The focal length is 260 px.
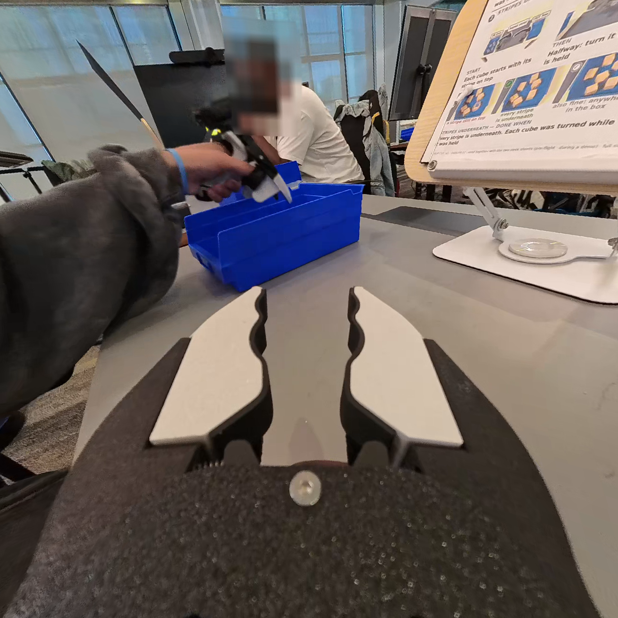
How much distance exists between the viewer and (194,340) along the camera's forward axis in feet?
0.297

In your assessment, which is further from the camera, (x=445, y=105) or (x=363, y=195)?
(x=363, y=195)

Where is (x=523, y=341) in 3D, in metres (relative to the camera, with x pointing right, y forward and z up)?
(0.198, 0.240, -0.030)

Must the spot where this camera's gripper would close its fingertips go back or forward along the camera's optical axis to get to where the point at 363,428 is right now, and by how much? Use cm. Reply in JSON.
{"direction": "back", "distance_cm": 7.3}

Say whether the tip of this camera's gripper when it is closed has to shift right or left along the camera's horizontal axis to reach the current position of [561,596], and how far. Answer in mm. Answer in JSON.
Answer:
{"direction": "right", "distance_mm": 40}

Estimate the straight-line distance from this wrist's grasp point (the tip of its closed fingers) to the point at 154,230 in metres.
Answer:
0.306

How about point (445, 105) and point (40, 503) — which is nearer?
point (40, 503)

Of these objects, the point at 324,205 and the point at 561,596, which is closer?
the point at 561,596

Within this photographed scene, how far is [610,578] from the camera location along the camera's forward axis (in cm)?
11.7

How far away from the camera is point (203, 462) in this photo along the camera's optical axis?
0.062 m

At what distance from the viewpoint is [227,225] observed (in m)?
0.551

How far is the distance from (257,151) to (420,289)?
1.063ft

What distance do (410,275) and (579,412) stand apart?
0.233 meters

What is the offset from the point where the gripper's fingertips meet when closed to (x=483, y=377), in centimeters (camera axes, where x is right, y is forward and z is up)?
(14.5, 7.1, -6.7)

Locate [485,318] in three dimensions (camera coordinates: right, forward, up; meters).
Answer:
(0.187, 0.274, -0.010)

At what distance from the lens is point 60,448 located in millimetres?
1098

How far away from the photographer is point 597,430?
169 mm

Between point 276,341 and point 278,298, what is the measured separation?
3.88 inches

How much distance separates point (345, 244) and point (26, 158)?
1.878 m

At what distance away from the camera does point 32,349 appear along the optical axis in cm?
30.0

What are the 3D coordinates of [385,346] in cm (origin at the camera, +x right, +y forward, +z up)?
(2.6, 8.9, -1.3)

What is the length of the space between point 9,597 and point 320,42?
664.1cm

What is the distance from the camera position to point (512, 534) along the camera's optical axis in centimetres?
4.7

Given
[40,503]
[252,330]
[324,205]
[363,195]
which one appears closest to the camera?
[252,330]

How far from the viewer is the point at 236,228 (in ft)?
1.179

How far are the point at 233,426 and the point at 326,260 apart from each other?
42.4 cm

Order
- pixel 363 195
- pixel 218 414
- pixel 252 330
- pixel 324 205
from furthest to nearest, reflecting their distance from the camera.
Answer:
pixel 363 195, pixel 324 205, pixel 252 330, pixel 218 414
